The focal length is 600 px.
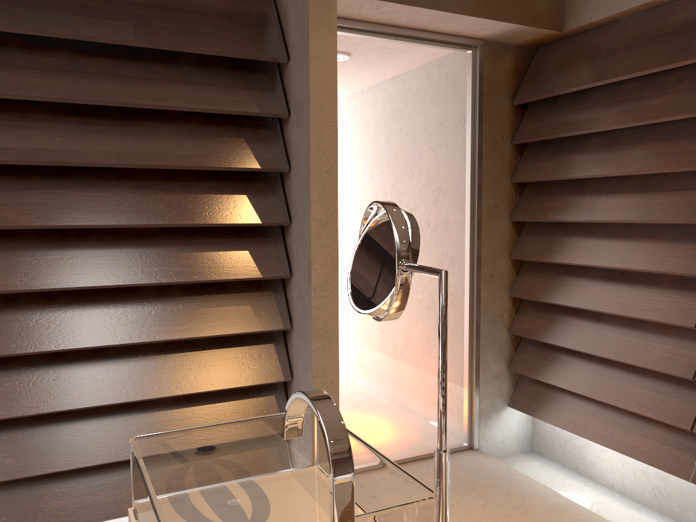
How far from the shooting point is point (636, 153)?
2390 mm

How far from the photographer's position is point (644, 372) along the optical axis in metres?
2.44

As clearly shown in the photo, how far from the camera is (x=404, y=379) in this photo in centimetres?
283

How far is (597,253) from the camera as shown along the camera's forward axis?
2.56 meters

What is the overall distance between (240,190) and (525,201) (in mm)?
1511

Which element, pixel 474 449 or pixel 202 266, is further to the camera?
pixel 474 449

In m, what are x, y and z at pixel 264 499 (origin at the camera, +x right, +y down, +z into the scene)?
(-0.14, 0.40, 1.01)

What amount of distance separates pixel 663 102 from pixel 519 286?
108 cm

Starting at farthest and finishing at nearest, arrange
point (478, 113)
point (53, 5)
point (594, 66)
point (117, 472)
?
point (478, 113) > point (594, 66) > point (117, 472) > point (53, 5)

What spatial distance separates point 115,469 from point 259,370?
22.4 inches

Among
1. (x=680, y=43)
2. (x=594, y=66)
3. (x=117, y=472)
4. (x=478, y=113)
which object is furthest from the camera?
(x=478, y=113)

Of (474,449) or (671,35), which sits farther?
(474,449)

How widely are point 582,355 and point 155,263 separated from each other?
6.22 feet

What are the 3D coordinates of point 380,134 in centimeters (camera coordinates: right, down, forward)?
(14, -57, 269)

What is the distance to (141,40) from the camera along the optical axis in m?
1.89

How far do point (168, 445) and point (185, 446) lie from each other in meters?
0.03

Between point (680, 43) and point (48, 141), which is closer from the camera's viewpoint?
point (48, 141)

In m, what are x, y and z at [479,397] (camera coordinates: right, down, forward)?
(0.65, 0.68, 3.00)

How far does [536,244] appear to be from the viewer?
2.90m

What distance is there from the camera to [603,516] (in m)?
2.48

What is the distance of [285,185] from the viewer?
220cm

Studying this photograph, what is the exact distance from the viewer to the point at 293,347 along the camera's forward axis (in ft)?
7.16

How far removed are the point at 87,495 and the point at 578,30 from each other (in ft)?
8.92
